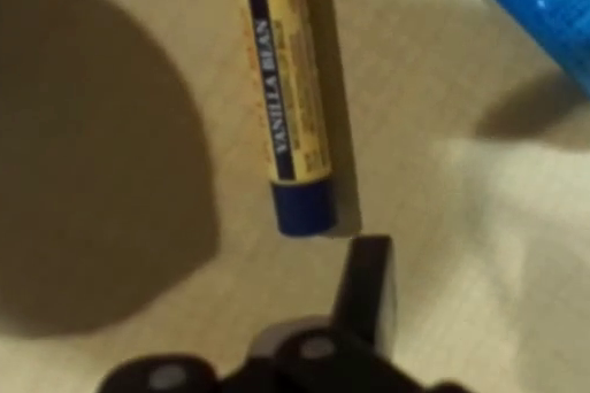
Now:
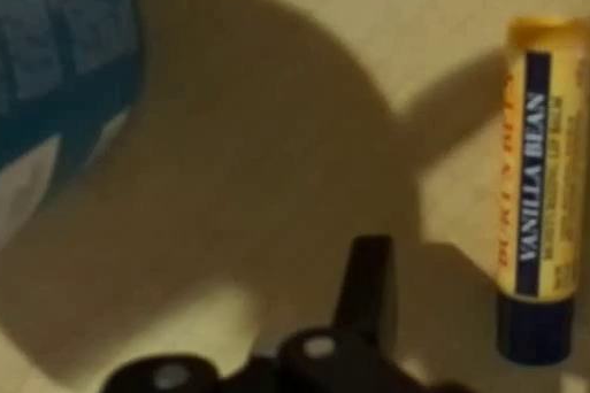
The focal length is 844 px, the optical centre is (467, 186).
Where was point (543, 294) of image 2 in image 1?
[299, 177]
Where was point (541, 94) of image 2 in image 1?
[264, 20]
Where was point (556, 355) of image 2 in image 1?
[324, 225]
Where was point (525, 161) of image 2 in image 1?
[264, 74]
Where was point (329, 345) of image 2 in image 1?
on the gripper
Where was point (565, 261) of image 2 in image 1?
[311, 149]
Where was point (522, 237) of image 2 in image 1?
[275, 134]
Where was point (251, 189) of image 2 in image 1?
[64, 130]
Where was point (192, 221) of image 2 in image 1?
[21, 163]
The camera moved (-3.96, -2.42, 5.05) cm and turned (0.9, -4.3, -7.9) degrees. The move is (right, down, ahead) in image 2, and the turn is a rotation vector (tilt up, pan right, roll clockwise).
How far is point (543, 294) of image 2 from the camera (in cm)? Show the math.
Same point in image 1: (299, 177)
Lens distortion: small
Corrected for the turn = (299, 177) rotated by (-0.9, 4.3, 7.9) degrees = (366, 172)
Shift in x = 366 - 543 = -177 px
Pixels from centre = 366 - 467 = -101 px
Depth = (focal length × move right - pixels from centre × move ahead) / shift = (844 × (-3.96) - (-101) × 5.05) / (-177) = (-3342.24 - (-510.05)) / (-177) = -2832.19 / (-177) = 16.0 cm
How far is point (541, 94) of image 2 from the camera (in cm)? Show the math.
Same point in image 1: (264, 20)
Lens distortion: small
Corrected for the turn = (264, 20) rotated by (-0.9, 4.3, 7.9) degrees = (354, 14)
Shift in x = 354 - 541 = -187 px
Pixels from centre = 354 - 467 = -113 px
Depth = (focal length × move right - pixels from centre × move ahead) / shift = (844 × (-3.96) - (-113) × 5.05) / (-187) = (-3342.24 - (-570.65)) / (-187) = -2771.59 / (-187) = 14.8 cm
